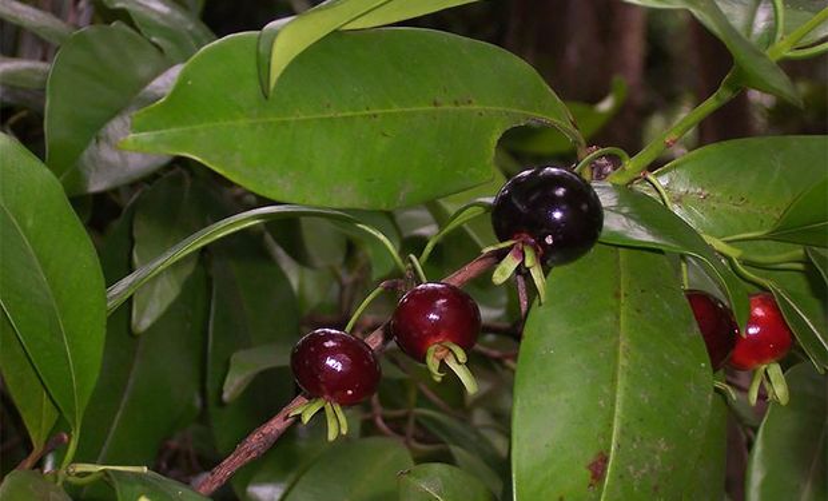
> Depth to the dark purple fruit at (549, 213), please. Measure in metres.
0.296 m
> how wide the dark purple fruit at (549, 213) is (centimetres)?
2.0 cm
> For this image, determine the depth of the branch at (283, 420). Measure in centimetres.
31.3 cm
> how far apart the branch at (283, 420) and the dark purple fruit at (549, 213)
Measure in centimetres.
6.5 cm
